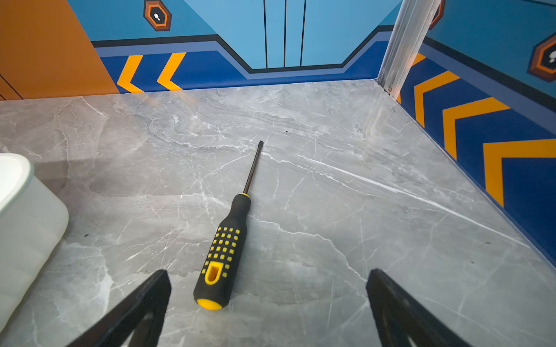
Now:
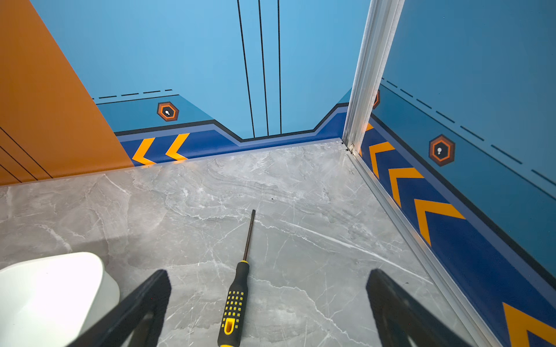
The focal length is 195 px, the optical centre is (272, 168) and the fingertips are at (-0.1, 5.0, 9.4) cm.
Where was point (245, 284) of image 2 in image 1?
[243, 223]
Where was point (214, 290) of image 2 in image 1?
[199, 228]
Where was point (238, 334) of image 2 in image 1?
[227, 286]
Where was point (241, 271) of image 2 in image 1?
[238, 204]
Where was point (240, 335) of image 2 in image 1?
[230, 289]
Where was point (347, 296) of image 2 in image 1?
[395, 252]
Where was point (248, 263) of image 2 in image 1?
[249, 198]
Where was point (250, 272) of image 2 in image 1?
[251, 210]
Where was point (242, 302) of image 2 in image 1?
[237, 243]
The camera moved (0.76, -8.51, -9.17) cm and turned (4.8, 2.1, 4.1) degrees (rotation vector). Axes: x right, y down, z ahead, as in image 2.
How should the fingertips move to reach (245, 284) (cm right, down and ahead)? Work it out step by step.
Same point in image 1: (243, 223)
Lens distortion: small, but non-square pixels can throw off triangulation
Estimated depth ≈ 26.5 cm
Right of the camera ≈ -3.7 cm
Down from the camera ≈ 14.8 cm
Offset = (right, down, depth) - fingertips = (-3.7, 14.8, 26.5) - (-0.1, 5.0, 9.4) = (-3.6, 9.8, 17.1) cm
Would closing now pinch that exact spot? no
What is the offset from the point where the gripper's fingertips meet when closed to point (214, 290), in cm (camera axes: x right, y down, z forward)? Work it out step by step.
Same point in image 1: (199, 228)
Lens distortion: small, but non-square pixels can throw off triangulation
Estimated depth ≈ 27.8 cm
Right of the camera ≈ -8.3 cm
Down from the camera ≈ 16.3 cm
Offset = (right, down, depth) - fingertips = (-8.3, 16.3, 27.8) - (-0.1, 5.0, 9.4) = (-8.2, 11.3, 18.4) cm
Would closing now pinch that exact spot? no
